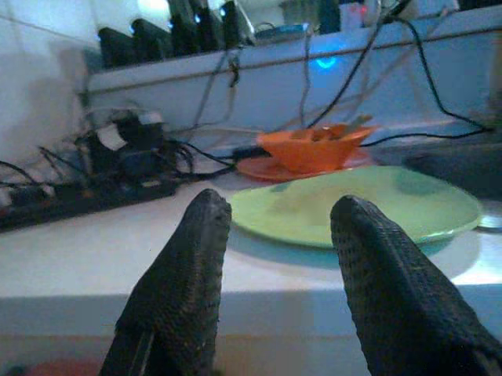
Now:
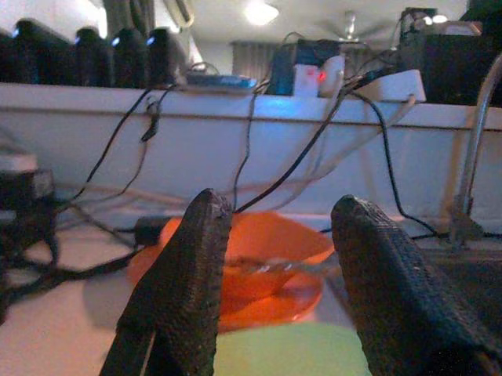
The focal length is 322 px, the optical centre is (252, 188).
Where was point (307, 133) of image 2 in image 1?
[355, 60]
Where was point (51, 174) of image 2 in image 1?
[170, 124]
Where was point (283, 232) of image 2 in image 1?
[341, 134]
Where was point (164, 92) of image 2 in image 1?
[239, 49]
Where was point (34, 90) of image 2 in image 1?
[151, 67]
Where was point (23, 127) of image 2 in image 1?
[147, 95]
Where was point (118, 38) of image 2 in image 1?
[199, 17]
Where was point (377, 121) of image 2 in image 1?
[414, 37]
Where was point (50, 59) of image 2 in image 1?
[155, 44]
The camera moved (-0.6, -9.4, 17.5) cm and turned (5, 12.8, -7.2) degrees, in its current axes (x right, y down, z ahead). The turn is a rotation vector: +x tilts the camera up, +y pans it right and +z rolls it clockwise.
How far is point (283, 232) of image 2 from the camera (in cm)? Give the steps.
Match in image 1: (341, 134)
Lens distortion: small
Corrected for the turn = (341, 134) rotated by (-5, -12.8, 7.2) degrees = (271, 171)
Disparity in y = 171 - 232 = -61 px
Pixels from centre = 171 - 188 = -17 px
Depth = (focal length × move down - pixels from centre × move ahead) / disparity = (322 × (-9.4) - (-17) × 17.5) / (-61) = (-3026.8 - (-297.5)) / (-61) = -2729.3 / (-61) = 44.7 cm
